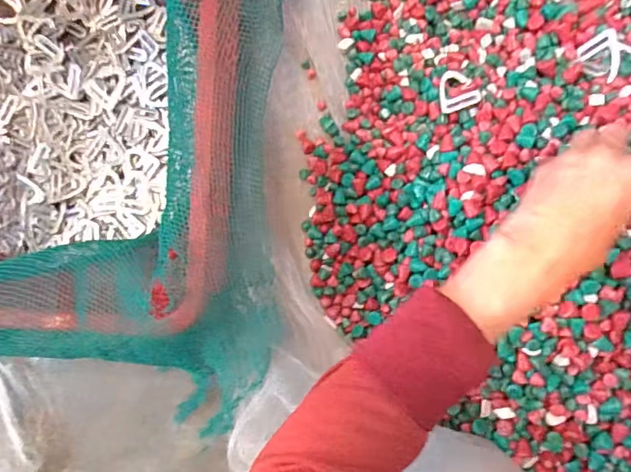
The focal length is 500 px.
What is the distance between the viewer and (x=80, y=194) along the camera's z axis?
1.782 feet

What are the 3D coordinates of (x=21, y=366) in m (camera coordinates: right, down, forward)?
(-0.334, 0.149, 0.570)

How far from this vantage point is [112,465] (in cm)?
54.2

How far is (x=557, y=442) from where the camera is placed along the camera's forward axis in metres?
0.428

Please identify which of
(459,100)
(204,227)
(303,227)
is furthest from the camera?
(303,227)

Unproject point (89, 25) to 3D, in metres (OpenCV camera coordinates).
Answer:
(-0.251, -0.235, 0.560)

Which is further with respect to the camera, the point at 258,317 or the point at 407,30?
the point at 407,30

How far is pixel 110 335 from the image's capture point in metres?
0.414

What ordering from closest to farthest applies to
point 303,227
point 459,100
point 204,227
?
point 204,227 < point 459,100 < point 303,227

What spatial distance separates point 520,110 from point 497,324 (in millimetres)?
237

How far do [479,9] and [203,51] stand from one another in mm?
272

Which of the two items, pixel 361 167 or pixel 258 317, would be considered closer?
pixel 258 317

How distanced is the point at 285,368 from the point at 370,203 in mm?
176

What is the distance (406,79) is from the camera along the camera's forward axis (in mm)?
494

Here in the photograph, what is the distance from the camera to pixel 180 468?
530 millimetres

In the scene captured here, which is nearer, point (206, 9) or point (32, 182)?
point (206, 9)

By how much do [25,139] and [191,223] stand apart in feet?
0.923

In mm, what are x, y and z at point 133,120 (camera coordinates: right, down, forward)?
(-193, -123, 535)

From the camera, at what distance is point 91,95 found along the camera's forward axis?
54.4 cm

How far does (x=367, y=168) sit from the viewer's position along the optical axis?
49.4cm

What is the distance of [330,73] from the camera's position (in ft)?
1.651

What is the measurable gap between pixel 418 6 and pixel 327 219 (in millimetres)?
230

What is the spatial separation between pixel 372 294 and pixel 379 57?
237 mm
